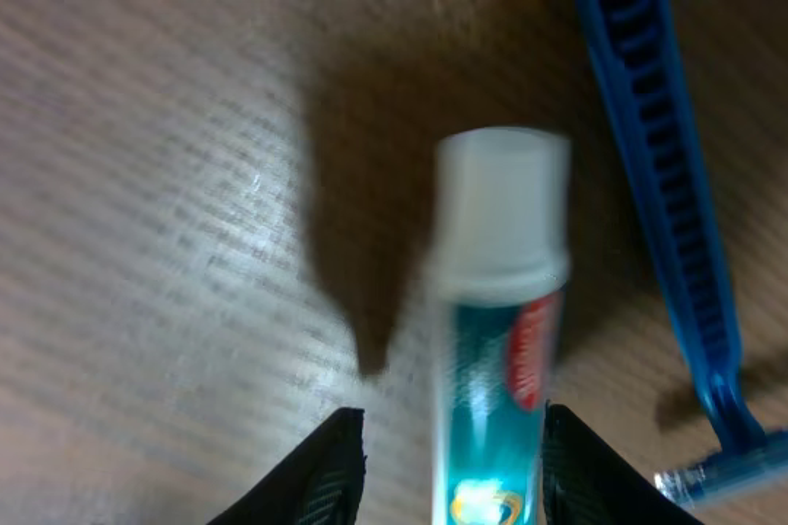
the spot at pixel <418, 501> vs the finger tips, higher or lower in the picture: Lower
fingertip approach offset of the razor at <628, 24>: 0.8 centimeters
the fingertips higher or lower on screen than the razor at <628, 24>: Lower
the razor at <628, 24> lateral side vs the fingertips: Right
